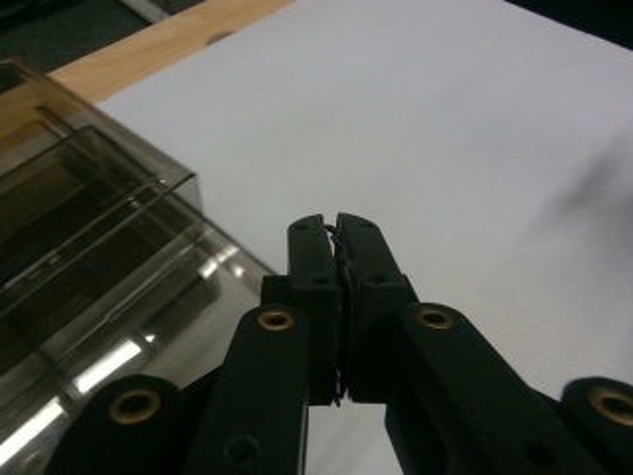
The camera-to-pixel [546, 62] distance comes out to 41.7 centimetres.
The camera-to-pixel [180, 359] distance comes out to 22.9 centimetres.
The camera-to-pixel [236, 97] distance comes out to 35.8 centimetres.
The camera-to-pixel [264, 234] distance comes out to 28.2 centimetres.
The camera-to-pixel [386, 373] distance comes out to 8.2 centimetres.
